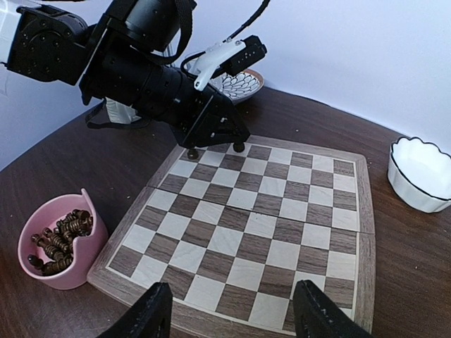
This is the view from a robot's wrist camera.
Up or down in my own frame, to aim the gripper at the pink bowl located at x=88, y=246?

down

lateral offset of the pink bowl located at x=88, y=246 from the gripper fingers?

left: 0.15 meters

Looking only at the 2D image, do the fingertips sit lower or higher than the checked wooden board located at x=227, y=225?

lower

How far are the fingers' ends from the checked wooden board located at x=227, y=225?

0.16 meters

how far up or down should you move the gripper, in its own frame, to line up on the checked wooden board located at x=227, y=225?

down: 0.07 meters

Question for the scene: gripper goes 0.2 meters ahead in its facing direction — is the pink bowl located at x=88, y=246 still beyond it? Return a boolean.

false

